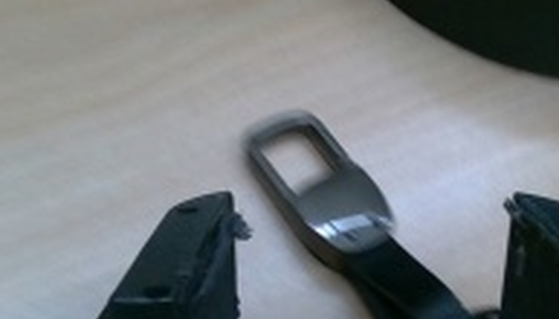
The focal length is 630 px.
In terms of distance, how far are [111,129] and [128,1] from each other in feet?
0.150

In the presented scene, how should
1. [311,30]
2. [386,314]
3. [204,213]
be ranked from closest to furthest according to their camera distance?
[204,213] < [386,314] < [311,30]

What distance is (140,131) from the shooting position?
0.522ft

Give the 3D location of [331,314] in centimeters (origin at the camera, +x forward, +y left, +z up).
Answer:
(13.6, -1.2, -3.4)

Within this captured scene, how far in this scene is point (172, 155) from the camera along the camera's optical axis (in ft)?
0.512

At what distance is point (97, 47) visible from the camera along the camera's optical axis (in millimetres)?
174

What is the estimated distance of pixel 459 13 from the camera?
0.592 feet

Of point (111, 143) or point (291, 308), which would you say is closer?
point (291, 308)

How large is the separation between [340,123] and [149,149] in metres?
0.050

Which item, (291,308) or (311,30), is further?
(311,30)

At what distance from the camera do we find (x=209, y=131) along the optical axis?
161mm

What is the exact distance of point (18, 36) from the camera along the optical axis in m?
0.173

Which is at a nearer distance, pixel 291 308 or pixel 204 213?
pixel 204 213

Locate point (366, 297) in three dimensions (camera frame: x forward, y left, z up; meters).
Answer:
(0.135, -0.019, -0.030)

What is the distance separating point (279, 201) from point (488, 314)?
5.4cm

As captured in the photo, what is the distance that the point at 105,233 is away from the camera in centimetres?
14.2

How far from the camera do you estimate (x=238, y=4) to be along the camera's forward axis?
18.9 centimetres

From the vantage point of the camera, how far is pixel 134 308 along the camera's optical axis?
0.071m

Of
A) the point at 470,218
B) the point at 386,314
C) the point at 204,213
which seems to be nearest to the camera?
the point at 204,213

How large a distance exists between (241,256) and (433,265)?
4.5 centimetres

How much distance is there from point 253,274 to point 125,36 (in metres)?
0.079

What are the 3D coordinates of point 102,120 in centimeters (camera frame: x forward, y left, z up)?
(16.0, 4.4, 0.9)
